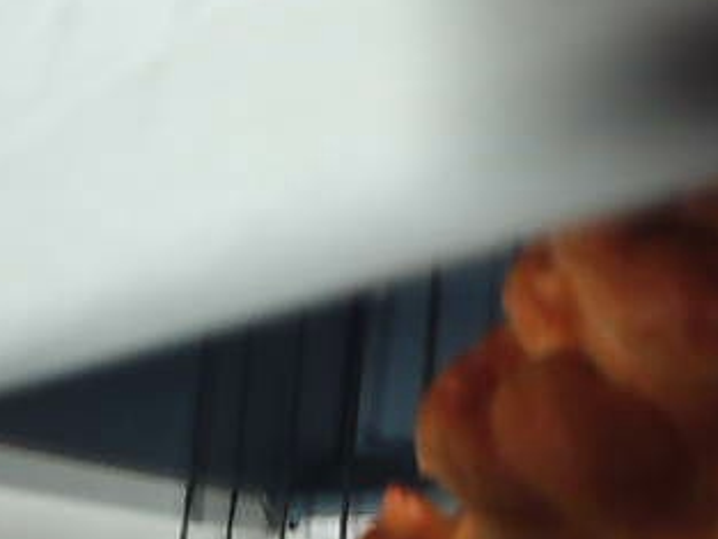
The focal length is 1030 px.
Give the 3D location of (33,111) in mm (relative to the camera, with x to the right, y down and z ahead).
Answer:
(-22, -11, 72)

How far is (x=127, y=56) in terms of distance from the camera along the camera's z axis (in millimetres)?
61

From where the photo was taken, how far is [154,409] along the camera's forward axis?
272 millimetres

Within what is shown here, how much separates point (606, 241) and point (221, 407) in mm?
175

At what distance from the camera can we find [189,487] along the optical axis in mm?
281

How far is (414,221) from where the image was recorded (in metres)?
0.041

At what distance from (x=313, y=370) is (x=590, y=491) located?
186 mm

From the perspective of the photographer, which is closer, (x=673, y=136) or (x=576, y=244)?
(x=673, y=136)

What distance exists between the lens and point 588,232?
0.132 metres

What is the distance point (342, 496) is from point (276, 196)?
0.782 feet

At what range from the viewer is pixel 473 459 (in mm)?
139

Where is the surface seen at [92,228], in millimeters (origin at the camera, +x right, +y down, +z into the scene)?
(-15, -2, 59)

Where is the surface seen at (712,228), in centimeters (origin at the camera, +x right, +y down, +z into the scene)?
(4.2, -0.5, 12.4)

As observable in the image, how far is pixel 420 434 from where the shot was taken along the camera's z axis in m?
0.152

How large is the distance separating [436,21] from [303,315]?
26.7 cm

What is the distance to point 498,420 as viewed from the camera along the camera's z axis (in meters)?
0.137

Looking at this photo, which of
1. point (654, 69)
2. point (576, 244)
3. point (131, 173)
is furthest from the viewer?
point (576, 244)

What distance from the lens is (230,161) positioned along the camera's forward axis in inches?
1.94

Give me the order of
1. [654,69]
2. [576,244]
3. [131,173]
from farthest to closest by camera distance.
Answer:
1. [576,244]
2. [131,173]
3. [654,69]

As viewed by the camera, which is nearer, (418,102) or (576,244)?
(418,102)

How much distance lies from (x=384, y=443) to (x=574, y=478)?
0.178 metres

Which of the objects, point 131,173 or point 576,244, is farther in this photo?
point 576,244
